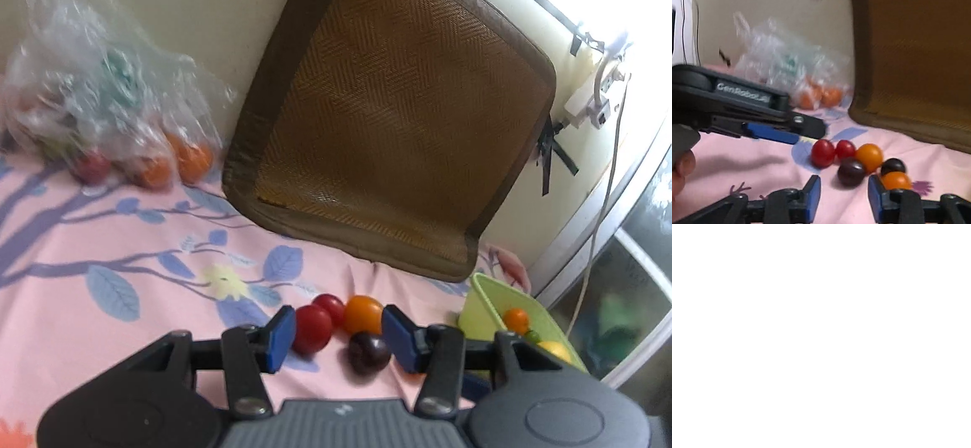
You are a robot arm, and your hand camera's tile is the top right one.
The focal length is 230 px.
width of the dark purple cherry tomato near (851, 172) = 0.028 metres.
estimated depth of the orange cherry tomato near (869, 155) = 0.242 metres.
